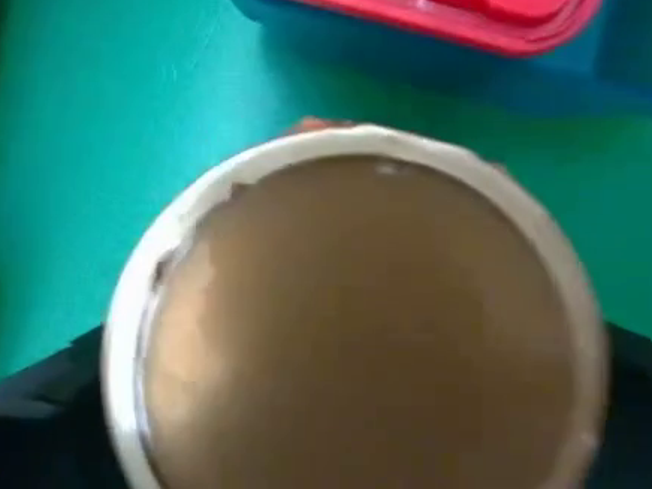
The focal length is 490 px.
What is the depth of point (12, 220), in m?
0.17
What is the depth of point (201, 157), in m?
0.17
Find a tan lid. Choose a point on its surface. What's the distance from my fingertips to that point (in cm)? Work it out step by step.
Where the fingertips would meet: at (341, 309), depth ≈ 11.0 cm
Tan lid: at (367, 353), depth ≈ 5.7 cm
Forward = object depth − fingertip depth = 5.7 − 11.0 = -5.3 cm
Right of the fingertips ≈ -0.2 cm
Down from the fingertips ≈ -0.4 cm
Distance = √(forward² + right² + down²) = √((-5.3)² + (-0.2)² + (-0.4)²) = 5.3 cm
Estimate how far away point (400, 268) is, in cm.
5.6
